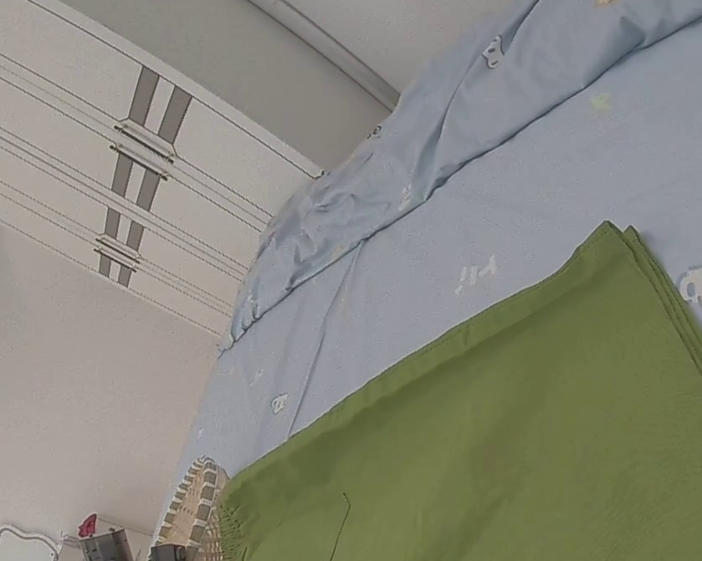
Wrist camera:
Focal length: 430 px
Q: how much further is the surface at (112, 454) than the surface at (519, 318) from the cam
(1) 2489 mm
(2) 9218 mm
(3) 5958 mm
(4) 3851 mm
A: 1
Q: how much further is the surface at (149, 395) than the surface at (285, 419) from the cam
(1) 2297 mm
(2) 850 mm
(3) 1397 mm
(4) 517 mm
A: 1
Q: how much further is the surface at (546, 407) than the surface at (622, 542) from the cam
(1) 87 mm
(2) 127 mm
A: 1
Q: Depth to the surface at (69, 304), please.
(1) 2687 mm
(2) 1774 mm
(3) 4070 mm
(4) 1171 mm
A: 1
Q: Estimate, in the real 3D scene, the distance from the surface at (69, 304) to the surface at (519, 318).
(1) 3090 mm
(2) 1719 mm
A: 1
